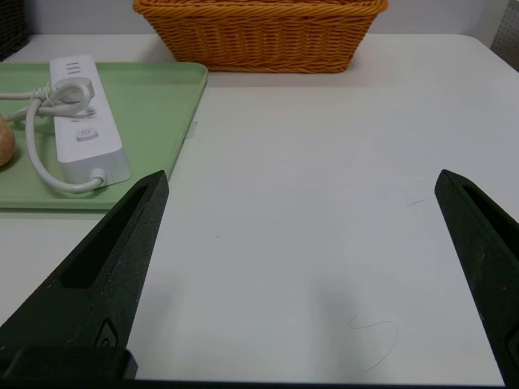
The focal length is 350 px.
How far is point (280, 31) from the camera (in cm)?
40.3
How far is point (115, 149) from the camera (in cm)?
27.2
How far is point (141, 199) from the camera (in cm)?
10.1
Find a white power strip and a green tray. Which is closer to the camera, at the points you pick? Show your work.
White power strip: at (88, 139), depth ≈ 28.1 cm
Green tray: at (153, 91), depth ≈ 41.4 cm
Depths: 28.1 < 41.4
Closer to the camera: white power strip
